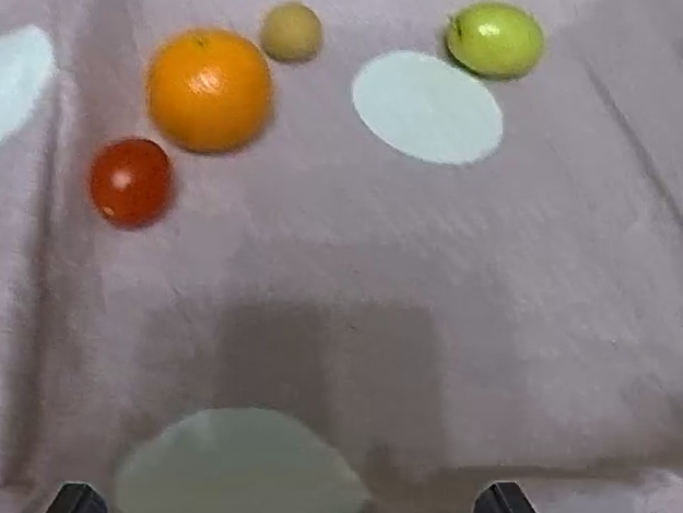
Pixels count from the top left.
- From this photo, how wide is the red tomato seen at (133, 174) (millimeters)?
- roughly 27 mm
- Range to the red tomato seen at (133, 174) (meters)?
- roughly 0.21 m
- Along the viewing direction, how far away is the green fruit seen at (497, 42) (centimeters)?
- roughly 27 cm
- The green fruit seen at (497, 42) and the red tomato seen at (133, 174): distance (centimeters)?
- roughly 17 cm
